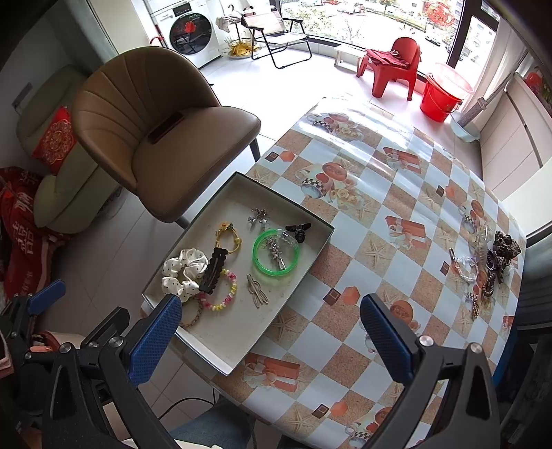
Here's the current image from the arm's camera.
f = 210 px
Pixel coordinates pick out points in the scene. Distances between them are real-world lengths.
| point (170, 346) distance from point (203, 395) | 28.6 in. |
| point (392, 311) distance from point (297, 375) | 7.7 in. |
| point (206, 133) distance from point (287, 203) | 19.1 in. |
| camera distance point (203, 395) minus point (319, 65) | -27.4 in. |
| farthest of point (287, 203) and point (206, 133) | Point (206, 133). |
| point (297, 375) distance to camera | 11.6 in. |
